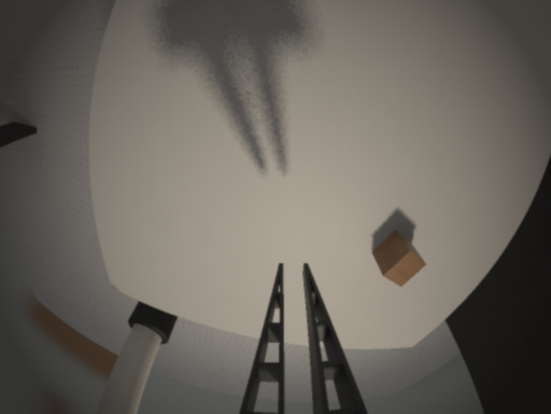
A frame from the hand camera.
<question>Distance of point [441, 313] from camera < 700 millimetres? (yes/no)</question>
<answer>Yes.</answer>
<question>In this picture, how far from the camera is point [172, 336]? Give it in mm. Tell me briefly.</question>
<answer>In camera coordinates, point [172, 336] has a depth of 1846 millimetres.</answer>
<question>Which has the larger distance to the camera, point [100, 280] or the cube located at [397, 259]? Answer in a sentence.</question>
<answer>Between the cube located at [397, 259] and point [100, 280], the one that lies farther from the camera is point [100, 280].</answer>
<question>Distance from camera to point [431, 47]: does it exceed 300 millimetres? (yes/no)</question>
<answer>No.</answer>
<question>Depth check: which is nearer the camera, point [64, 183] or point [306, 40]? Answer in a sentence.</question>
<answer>Out of point [64, 183] and point [306, 40], closest to the camera is point [306, 40].</answer>
